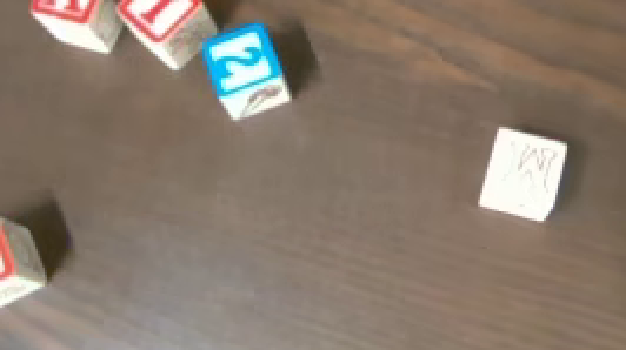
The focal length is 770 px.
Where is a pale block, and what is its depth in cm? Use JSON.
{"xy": [523, 182], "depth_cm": 32.4}
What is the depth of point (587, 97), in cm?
36.4
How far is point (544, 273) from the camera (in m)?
0.34
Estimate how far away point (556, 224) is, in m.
0.35
